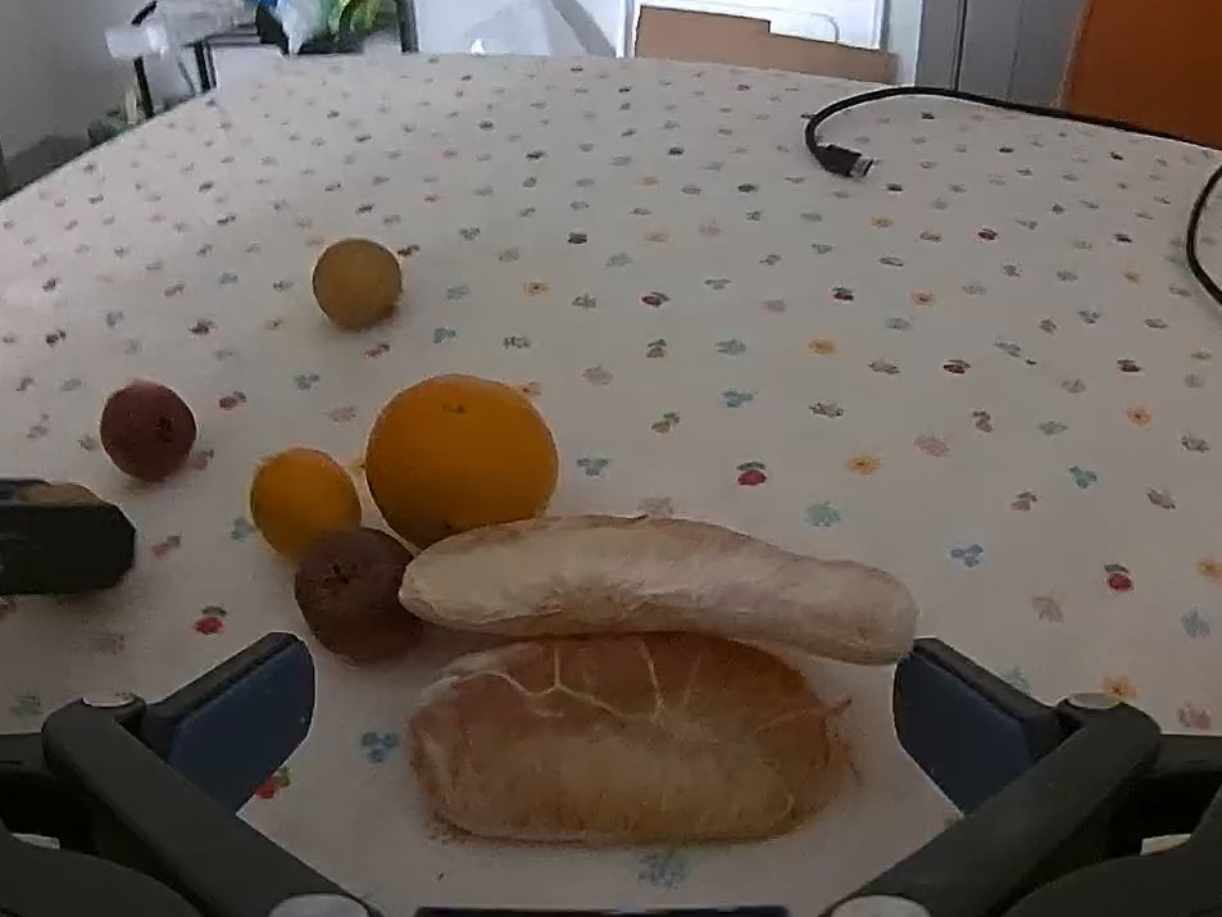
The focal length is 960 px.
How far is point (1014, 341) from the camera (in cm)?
25.3
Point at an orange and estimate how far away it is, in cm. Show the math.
Pixel: (463, 455)
Opposite edges: (367, 478), (548, 429)
Apparent size = √((548 − 367)² + (478 − 429)²) = 188 px
True size ≈ 3.8 cm
Depth = focal length × true size / apparent size = 960 × 3.8 / 188 = 19.4 cm
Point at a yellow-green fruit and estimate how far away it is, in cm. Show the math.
Pixel: (357, 282)
Opposite edges: (338, 243), (378, 322)
Apparent size = √((378 − 338)² + (322 − 243)²) = 89 px
True size ≈ 2.6 cm
Depth = focal length × true size / apparent size = 960 × 2.6 / 89 = 28.0 cm
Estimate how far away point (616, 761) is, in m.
0.144
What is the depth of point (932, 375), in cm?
24.1
